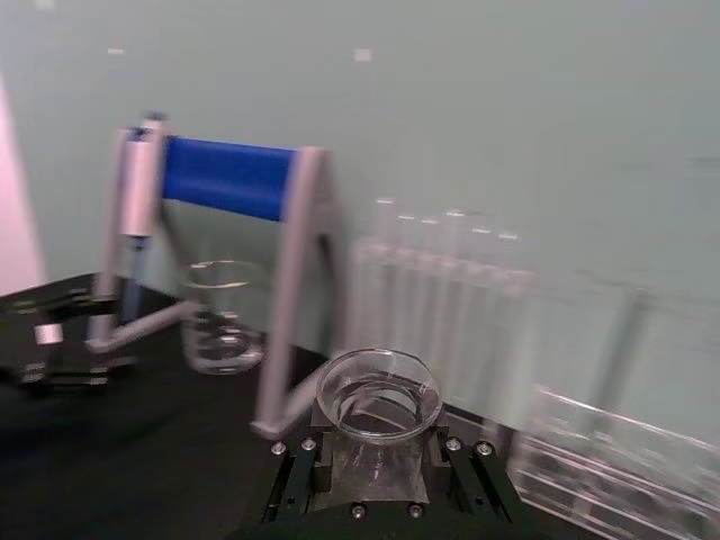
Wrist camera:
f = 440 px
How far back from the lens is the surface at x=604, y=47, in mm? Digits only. 332
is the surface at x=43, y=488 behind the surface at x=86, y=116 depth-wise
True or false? False.
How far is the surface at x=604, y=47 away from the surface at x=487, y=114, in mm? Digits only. 98
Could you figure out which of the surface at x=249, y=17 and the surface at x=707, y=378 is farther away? surface at x=249, y=17
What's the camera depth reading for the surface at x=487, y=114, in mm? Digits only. 392
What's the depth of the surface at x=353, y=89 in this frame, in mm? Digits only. 455
